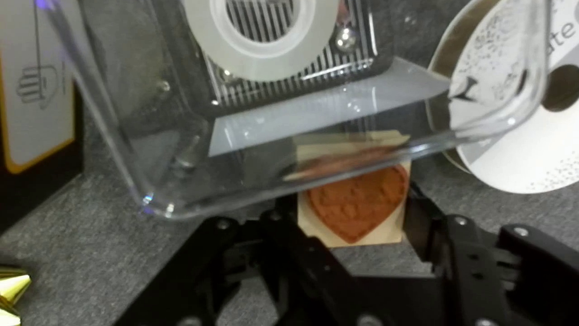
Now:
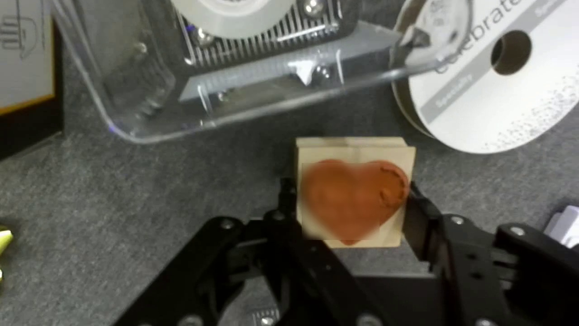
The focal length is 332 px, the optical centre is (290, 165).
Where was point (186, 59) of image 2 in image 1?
[212, 100]
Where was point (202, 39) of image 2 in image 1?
[228, 76]
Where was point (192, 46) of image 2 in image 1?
[218, 85]
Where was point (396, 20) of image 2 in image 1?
[432, 54]
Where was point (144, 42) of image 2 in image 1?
[167, 81]
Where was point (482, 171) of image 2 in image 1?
[523, 207]
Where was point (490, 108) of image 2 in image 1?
[537, 146]
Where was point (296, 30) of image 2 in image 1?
[326, 66]
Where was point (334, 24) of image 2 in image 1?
[368, 59]
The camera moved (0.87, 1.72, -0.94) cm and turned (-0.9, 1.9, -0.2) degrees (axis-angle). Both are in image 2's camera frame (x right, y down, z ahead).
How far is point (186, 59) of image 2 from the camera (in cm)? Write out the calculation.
Match in image 1: (212, 100)
Lens distortion: small
Corrected for the turn = (212, 100) rotated by (0.9, -1.9, 0.2) degrees = (200, 94)
Shift in y = 94 - 59 = 35 px
Pixels from centre = 94 - 165 = -71 px
Depth = (focal length * move down - pixels from centre * move ahead) / shift = (332 * 1.72 - (-71) * (-0.94)) / 35 = (571.04 - 66.74) / 35 = 504.3 / 35 = 14.4 cm
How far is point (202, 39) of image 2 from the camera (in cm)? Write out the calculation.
Match in image 1: (228, 76)
Lens distortion: small
Corrected for the turn = (228, 76) rotated by (0.9, -1.9, 0.2) degrees = (217, 70)
Shift in y = 70 - 39 = 31 px
Pixels from centre = 70 - 165 = -95 px
Depth = (focal length * move down - pixels from centre * move ahead) / shift = (332 * 1.72 - (-95) * (-0.94)) / 31 = (571.04 - 89.3) / 31 = 481.74 / 31 = 15.5 cm
